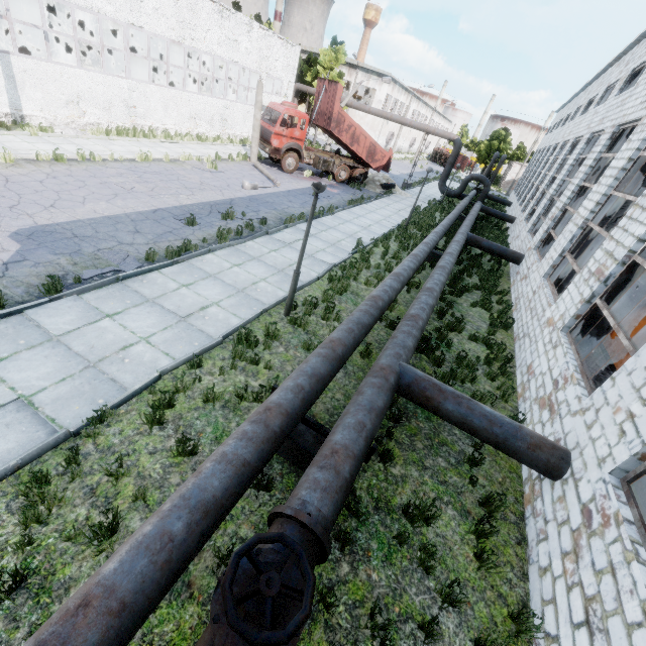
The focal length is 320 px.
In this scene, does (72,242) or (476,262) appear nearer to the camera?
(72,242)

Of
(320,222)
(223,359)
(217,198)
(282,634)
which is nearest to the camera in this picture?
(282,634)

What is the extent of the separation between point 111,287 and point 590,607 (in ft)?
31.7

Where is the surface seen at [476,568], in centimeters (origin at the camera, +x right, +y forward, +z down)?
(220, 462, 352)

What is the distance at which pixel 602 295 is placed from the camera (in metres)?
7.19

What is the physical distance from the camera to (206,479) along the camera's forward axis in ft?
11.0

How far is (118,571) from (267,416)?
79.0 inches

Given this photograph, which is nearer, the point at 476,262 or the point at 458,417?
the point at 458,417

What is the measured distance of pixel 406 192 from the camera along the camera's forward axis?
97.5 feet

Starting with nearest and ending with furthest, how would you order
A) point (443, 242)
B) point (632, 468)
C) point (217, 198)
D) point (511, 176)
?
point (632, 468)
point (217, 198)
point (443, 242)
point (511, 176)

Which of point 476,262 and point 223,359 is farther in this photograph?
point 476,262

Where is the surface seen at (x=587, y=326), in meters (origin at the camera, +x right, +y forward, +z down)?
(6.67, 8.13, 0.09)

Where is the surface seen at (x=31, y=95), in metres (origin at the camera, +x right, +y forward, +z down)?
(-13.69, 15.19, -10.70)

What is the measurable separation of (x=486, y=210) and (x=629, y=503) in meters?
27.7

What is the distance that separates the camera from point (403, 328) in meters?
7.02

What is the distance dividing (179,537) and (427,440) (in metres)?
4.78

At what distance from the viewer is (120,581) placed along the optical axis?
101 inches

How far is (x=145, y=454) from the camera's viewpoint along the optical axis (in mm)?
4664

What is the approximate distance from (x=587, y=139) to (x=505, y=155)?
3250cm

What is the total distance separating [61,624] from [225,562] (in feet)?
5.85

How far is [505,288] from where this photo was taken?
49.6 feet

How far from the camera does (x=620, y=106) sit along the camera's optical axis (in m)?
13.2

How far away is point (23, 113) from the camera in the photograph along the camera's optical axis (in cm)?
1523
